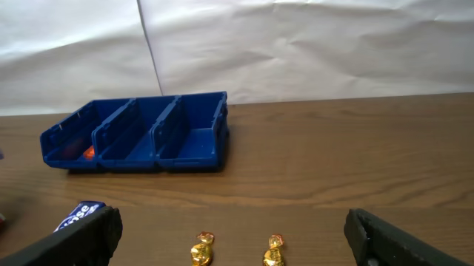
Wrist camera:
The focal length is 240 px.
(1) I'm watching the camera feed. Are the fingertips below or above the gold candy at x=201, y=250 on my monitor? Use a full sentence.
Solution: The fingertips appear above the gold candy at x=201, y=250 in the picture.
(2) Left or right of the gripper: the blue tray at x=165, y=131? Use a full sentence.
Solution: Measured against the claw, the blue tray at x=165, y=131 lies left.
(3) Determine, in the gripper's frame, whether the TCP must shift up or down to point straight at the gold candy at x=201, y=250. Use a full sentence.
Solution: For pointing at the gold candy at x=201, y=250, the required vertical shift in the gripper's own frame is down.
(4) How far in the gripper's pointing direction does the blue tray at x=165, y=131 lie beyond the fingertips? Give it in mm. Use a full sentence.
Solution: The blue tray at x=165, y=131 lies ahead of the gripper tips, along the gripper axis, by 281mm.
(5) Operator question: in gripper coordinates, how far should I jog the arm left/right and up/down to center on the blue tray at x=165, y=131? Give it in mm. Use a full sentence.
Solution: Aligning the claw with the blue tray at x=165, y=131 in the tool frame takes 122mm left and 112mm down.
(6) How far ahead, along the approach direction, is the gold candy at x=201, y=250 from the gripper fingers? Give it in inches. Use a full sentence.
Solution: Projected onto the approach axis, the distance from the fingertips to the gold candy at x=201, y=250 comes to 4in.
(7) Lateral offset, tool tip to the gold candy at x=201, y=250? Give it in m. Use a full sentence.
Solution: Measured left/right from the fingertips, the gold candy at x=201, y=250 sits 0.04m left.
